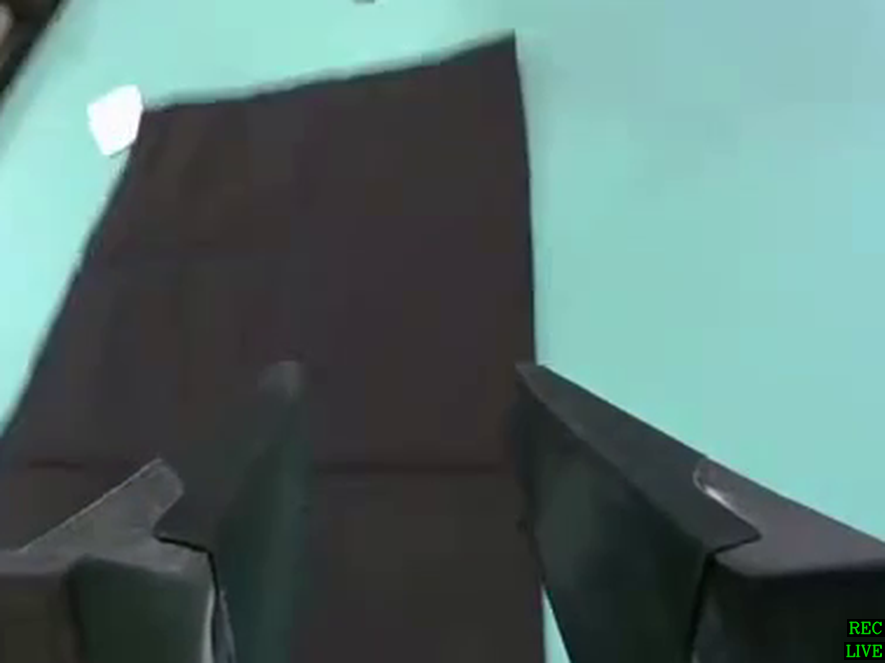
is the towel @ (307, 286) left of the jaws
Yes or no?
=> Yes.
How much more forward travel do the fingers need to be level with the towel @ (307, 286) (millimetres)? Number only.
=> 218
